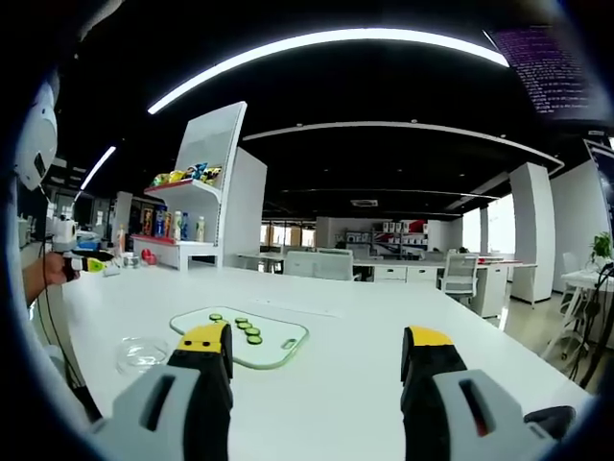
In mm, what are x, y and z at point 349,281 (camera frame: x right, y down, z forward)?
(171, 287, 1117)

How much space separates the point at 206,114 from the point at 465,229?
6575 millimetres

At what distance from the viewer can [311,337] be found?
391 millimetres

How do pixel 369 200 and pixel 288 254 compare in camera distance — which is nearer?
pixel 288 254

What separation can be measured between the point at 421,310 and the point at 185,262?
1.18 meters

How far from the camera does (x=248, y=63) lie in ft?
5.46

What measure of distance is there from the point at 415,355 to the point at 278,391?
227 mm

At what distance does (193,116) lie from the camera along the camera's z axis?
246.5 cm

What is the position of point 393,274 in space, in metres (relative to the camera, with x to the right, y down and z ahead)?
(0.923, 0.533, 2.359)

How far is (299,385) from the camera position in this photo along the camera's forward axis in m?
0.22

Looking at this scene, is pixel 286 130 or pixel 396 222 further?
pixel 396 222

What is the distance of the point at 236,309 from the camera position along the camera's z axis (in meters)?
0.50

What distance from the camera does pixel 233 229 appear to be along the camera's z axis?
2.97m

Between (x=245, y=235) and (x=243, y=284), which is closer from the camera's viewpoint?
(x=243, y=284)

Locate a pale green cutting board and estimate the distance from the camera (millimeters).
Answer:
[242,335], 349 millimeters

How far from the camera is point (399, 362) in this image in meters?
0.28

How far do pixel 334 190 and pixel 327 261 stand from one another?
175.71 inches

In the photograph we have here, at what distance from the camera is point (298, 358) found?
11.77 inches

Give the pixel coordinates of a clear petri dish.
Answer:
(144, 354)
